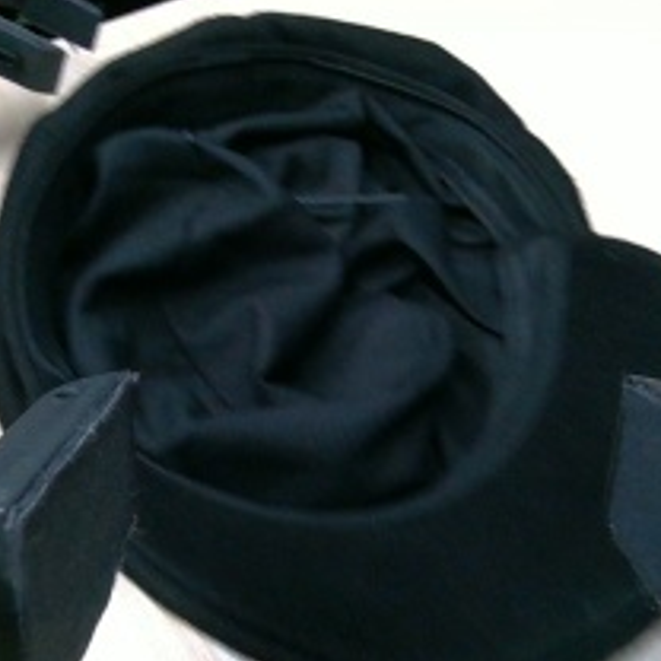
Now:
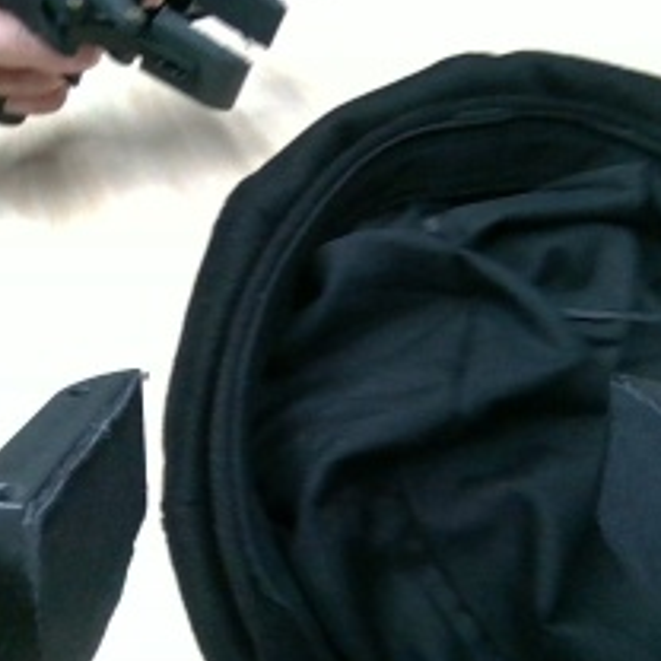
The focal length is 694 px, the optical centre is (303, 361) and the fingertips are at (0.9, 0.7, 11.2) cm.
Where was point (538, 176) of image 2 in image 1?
[279, 105]
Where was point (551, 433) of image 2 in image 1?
[276, 267]
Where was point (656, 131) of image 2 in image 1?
[367, 66]
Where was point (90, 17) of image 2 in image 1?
out of view
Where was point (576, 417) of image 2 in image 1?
[298, 256]
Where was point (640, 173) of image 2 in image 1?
[358, 97]
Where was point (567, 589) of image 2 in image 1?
[284, 362]
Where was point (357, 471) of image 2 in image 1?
[119, 292]
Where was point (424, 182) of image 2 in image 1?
[187, 114]
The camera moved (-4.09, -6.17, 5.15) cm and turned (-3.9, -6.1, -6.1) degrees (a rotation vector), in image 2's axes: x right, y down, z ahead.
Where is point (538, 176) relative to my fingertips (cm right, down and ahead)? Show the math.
Same point in image 1: (279, 105)
Lens distortion: small
Without the rotation = (279, 105) rotated by (3.9, 6.1, 6.1) degrees = (384, 52)
Shift in x = 384 - 538 = -154 px
Pixels from centre = 384 - 303 = 81 px
Depth = (focal length * move right - pixels from centre * move ahead) / shift = (694 * (-4.09) - 81 * 5.15) / (-154) = (-2838.46 - 417.15) / (-154) = -3255.61 / (-154) = 21.1 cm
Right of the camera = (x - centre x) * depth / focal length = (538 - 303) * 21.1 / 694 = 7.1 cm
Down from the camera = (y - centre y) * depth / focal length = (176 - 361) * 21.1 / 694 = -5.6 cm
From the fingertips = (right, down, depth) - fingertips = (7.1, -5.6, 21.1) - (0.9, 0.7, 11.2) = (6.2, -6.3, 9.9) cm
Would closing now pinch that exact spot? no
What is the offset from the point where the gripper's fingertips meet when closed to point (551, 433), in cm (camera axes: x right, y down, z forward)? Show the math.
Same point in image 1: (276, 267)
Lens distortion: small
Without the rotation = (276, 267) rotated by (3.9, 6.1, 6.1) degrees = (363, 220)
Shift in y = 220 - 433 = -213 px
Pixels from centre = 220 - 361 = -141 px
Depth = (focal length * move down - pixels from centre * move ahead) / shift = (694 * (-6.17) - (-141) * 5.15) / (-213) = (-4281.98 - (-726.15)) / (-213) = -3555.83 / (-213) = 16.7 cm
Right of the camera = (x - centre x) * depth / focal length = (551 - 303) * 16.7 / 694 = 6.0 cm
Down from the camera = (y - centre y) * depth / focal length = (433 - 361) * 16.7 / 694 = 1.7 cm
From the fingertips = (right, down, depth) - fingertips = (6.0, 1.7, 16.7) - (0.9, 0.7, 11.2) = (5.1, 1.0, 5.5) cm
Would closing now pinch that exact spot? no
